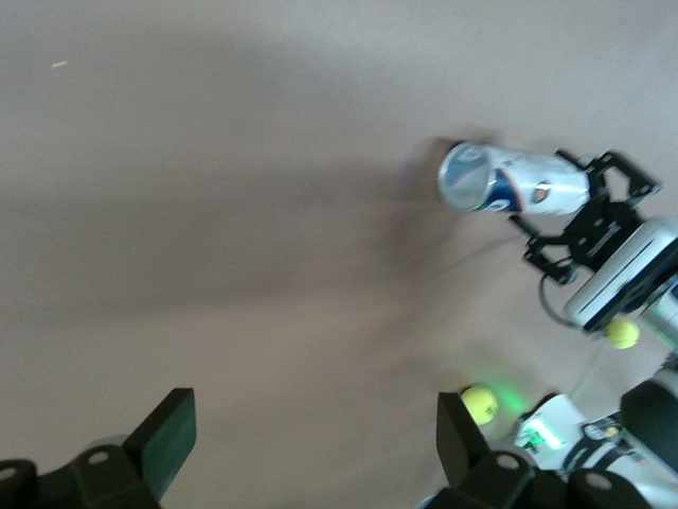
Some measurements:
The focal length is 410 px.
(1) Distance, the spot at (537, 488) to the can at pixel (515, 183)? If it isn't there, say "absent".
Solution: 16.3 in.
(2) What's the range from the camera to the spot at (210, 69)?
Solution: 12.6 in.
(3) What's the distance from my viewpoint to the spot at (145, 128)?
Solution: 12.5 in.
